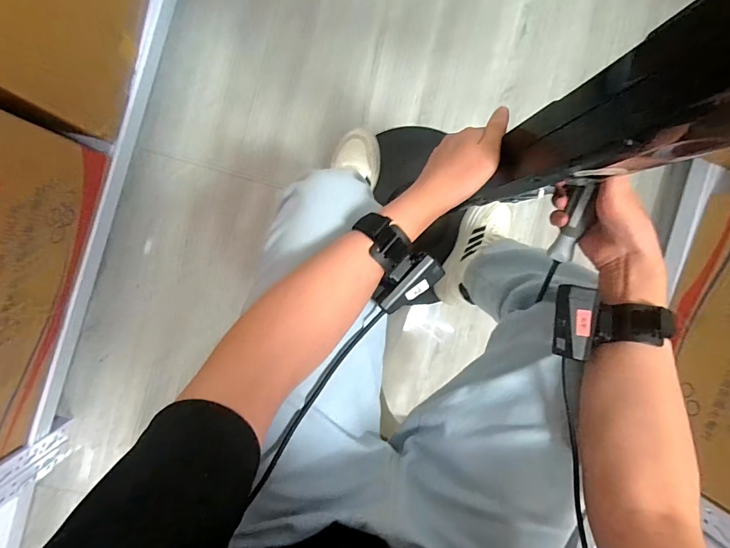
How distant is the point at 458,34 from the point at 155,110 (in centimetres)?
72.8

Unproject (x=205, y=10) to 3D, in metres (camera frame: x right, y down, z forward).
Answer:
(-0.364, -0.603, 0.900)

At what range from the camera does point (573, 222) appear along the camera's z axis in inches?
16.25

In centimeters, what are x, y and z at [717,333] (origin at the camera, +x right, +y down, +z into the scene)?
(70.3, 12.0, 78.2)

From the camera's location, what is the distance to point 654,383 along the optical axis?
343 mm

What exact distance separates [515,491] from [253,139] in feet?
2.80

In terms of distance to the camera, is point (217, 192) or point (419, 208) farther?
point (217, 192)

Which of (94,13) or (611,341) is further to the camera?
(94,13)

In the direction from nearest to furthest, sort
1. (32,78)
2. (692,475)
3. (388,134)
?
1. (692,475)
2. (32,78)
3. (388,134)

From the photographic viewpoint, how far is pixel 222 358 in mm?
285

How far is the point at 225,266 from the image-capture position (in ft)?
3.26

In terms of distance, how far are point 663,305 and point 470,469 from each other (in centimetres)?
24.5

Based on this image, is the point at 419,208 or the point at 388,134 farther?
the point at 388,134

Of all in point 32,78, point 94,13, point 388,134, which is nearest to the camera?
point 32,78

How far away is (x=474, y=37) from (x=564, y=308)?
33.57 inches

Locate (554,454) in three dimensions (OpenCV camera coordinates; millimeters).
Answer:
(188, 179, 388)

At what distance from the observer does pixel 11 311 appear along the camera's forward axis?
2.037 feet

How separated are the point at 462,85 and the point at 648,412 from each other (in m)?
0.86

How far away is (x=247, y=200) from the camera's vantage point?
96.1 cm

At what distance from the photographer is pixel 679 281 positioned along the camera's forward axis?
0.89 meters

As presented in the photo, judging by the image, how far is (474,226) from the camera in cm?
88.9

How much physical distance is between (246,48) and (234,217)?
0.39 metres

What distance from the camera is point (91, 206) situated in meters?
0.74
